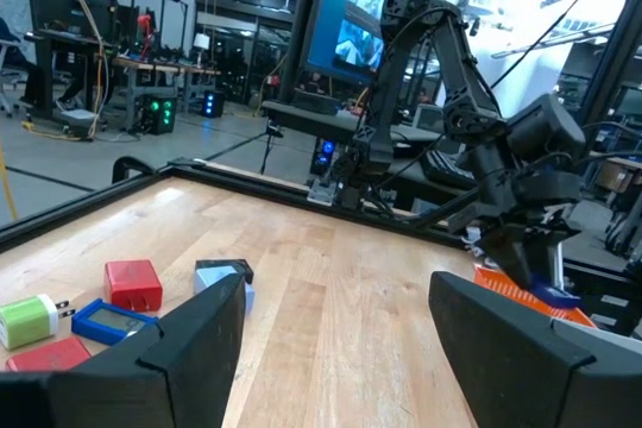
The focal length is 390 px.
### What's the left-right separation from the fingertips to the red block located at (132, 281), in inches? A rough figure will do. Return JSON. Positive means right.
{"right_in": -7}

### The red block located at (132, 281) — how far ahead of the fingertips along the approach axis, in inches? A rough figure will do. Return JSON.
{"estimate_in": 9}

